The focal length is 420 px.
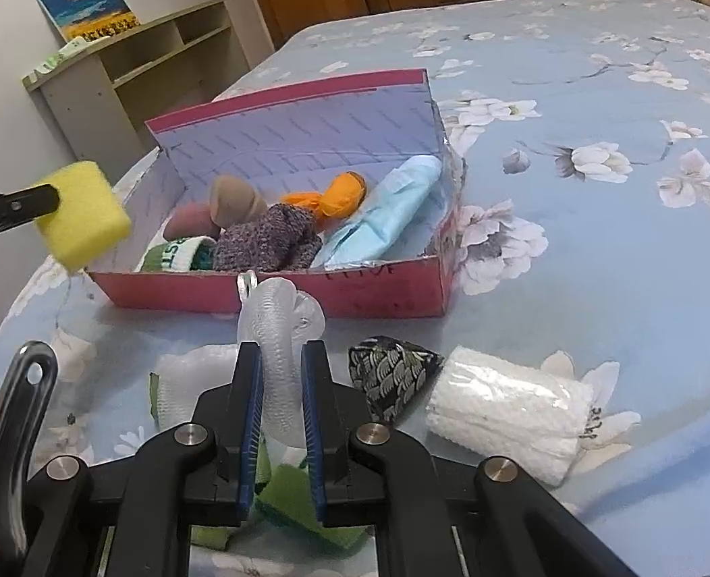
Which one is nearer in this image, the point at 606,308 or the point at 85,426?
the point at 606,308

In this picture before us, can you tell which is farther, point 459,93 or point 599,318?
point 459,93

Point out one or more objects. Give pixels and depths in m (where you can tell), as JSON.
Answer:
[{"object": "sponge", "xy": [86, 216], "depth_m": 0.219}, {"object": "blue floral bedspread", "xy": [621, 173], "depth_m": 0.276}, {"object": "white towel roll", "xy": [506, 415], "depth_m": 0.176}, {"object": "dark patterned pouch", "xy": [388, 374], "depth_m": 0.198}, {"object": "white cloth", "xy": [189, 380]}, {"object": "brown ball", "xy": [236, 199], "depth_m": 0.303}]

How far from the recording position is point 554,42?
0.59 m

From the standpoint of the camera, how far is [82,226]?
216 millimetres

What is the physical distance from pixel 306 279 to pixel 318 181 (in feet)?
0.51

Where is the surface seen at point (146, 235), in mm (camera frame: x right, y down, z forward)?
(-199, -48, 360)

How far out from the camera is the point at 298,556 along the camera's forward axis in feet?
0.54

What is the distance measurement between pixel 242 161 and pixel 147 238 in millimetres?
121

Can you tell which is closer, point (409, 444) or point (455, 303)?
point (409, 444)

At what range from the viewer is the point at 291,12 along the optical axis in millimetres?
2901

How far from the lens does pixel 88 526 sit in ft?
0.19

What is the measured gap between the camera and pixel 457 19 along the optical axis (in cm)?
86.5

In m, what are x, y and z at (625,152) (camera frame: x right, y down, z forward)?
(0.242, -0.107, 0.293)

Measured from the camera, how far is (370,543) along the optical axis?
0.555ft

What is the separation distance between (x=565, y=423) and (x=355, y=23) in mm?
1280

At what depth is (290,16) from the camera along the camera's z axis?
293.1 cm

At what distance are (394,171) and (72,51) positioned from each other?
5.224 ft
